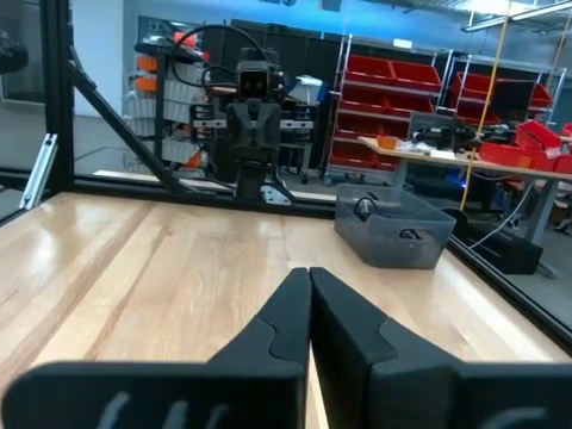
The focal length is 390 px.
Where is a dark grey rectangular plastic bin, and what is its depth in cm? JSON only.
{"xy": [398, 240], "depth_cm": 55.9}
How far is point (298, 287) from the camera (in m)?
0.090
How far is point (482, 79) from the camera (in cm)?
411.2
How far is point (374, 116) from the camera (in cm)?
404.1
